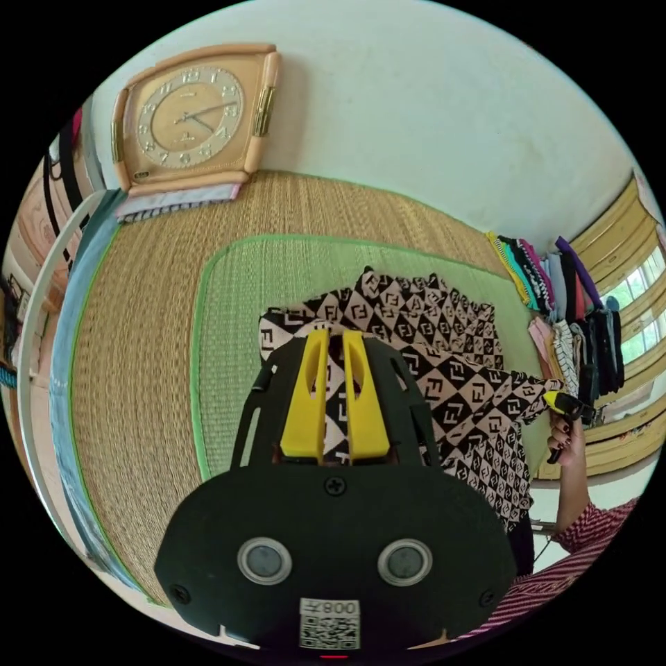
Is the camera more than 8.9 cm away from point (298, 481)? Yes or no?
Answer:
no
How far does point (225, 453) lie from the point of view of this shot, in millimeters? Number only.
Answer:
206
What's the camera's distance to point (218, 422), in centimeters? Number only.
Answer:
22
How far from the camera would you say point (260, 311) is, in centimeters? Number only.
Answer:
28
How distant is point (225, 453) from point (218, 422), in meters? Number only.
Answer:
0.04
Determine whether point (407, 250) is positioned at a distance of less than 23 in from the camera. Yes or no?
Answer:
yes
